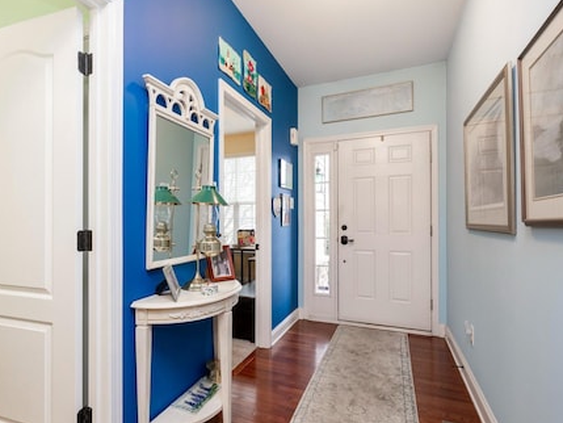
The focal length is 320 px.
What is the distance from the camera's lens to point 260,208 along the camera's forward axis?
2962 mm

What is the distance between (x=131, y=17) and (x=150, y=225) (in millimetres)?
950

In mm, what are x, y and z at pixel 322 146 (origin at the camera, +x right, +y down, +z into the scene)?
(440, -757, 3861)

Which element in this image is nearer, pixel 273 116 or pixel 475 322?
pixel 475 322

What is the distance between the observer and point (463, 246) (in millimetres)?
2697

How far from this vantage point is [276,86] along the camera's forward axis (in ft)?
10.8

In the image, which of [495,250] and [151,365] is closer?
[151,365]

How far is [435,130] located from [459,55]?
813 mm

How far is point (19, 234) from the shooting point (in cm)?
129

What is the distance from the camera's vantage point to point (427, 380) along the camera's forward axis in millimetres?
2477

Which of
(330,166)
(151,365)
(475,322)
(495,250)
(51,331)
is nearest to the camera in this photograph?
(51,331)

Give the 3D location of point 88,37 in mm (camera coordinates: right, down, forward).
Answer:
(-868, -774, 1341)

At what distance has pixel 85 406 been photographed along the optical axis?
1232mm

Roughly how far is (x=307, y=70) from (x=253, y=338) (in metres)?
2.86

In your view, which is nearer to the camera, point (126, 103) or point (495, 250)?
point (126, 103)

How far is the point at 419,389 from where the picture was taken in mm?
2332

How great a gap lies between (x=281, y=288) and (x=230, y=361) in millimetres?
1766

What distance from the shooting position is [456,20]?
2839 mm

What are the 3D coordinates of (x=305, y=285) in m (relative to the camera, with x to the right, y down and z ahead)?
(0.25, 0.90, 3.83)

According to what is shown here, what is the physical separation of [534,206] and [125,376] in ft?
5.95

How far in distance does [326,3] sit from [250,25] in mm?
622

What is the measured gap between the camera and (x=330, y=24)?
2744 millimetres

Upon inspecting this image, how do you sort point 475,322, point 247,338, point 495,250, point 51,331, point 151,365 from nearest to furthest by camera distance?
point 51,331 < point 151,365 < point 495,250 < point 475,322 < point 247,338
